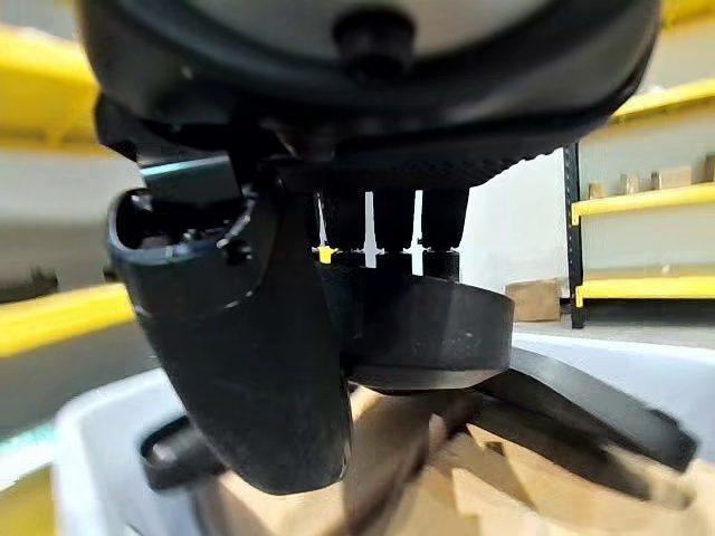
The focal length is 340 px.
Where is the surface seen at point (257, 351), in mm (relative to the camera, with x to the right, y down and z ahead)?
(-25, 18, 85)

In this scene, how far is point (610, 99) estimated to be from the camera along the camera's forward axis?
64 mm

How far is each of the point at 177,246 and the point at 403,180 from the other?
54mm

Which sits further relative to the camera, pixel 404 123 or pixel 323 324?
pixel 323 324

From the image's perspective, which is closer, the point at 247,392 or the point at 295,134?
the point at 295,134

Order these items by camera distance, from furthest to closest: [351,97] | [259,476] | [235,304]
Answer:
[259,476], [235,304], [351,97]

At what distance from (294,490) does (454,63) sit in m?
0.150

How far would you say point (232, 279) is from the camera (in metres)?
0.073

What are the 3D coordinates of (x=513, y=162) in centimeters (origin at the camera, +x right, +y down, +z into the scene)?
(3.6, -2.7, 7.8)

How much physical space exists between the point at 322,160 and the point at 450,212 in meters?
0.071

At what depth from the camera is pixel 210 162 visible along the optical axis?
0.067m

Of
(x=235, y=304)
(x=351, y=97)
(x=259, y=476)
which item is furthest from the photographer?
(x=259, y=476)

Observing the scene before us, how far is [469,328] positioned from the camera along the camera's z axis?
0.133 m

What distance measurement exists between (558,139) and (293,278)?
6.3cm

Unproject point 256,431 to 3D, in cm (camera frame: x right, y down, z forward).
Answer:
(-2.9, 4.3, 9.5)

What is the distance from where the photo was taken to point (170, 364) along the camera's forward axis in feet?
0.274

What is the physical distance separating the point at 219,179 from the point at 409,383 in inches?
3.72

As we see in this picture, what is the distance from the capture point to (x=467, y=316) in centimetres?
13.1

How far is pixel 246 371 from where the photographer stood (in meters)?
0.087

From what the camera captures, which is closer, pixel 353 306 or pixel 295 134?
pixel 295 134

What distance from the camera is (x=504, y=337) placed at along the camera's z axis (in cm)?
14.4

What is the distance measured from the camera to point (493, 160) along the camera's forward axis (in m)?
0.074
